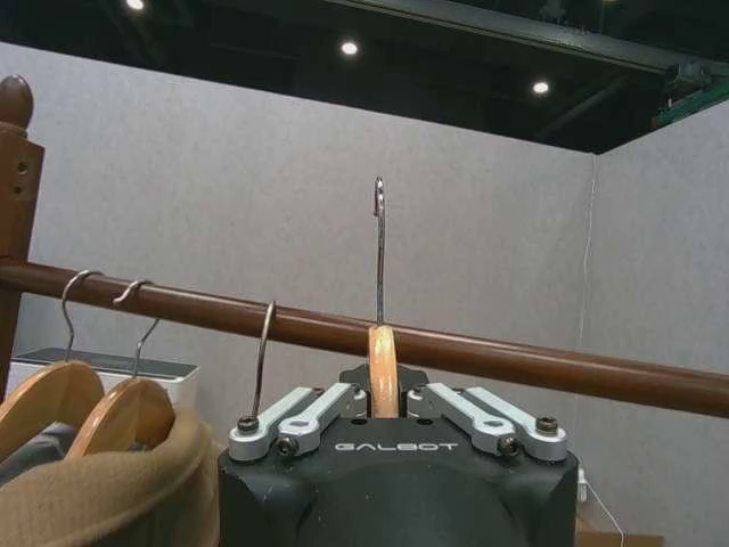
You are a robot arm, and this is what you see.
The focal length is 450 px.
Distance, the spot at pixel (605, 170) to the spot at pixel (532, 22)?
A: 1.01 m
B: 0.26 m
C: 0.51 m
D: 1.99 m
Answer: D
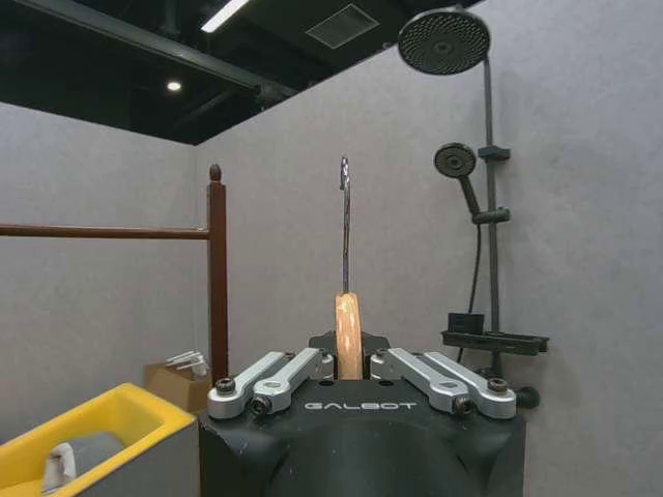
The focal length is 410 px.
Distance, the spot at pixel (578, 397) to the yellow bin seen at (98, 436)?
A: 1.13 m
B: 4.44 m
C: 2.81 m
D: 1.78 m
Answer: D
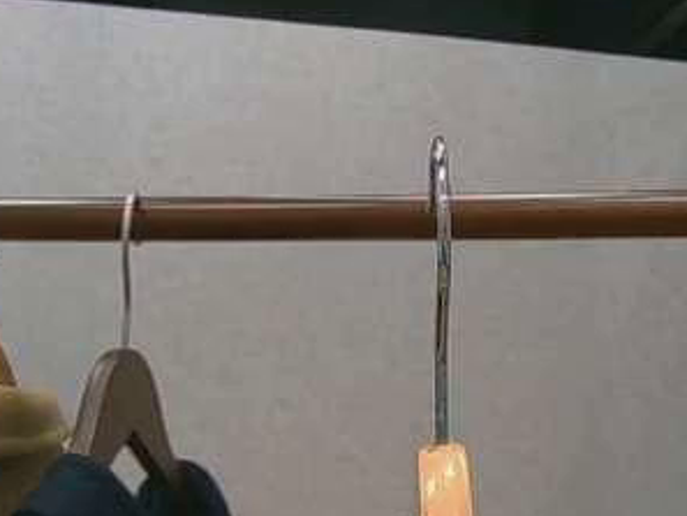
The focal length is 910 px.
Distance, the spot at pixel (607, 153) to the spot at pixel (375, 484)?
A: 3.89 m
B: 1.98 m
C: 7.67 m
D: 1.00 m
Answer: D
